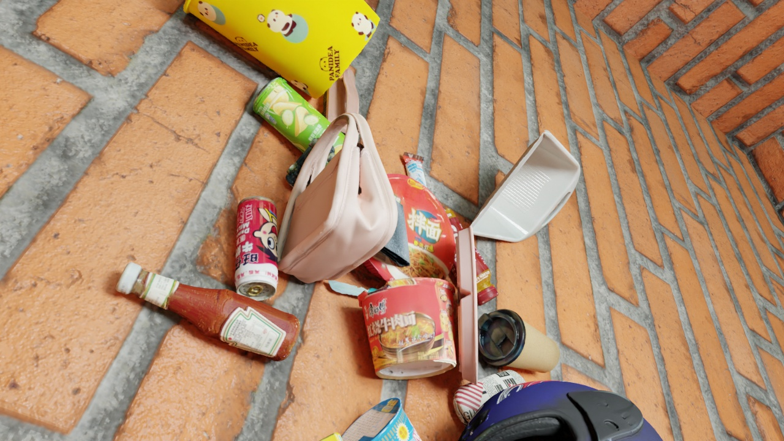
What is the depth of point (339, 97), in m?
0.981
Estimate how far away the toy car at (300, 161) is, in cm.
86.8
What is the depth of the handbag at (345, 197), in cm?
76.5
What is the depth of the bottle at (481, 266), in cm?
97.9
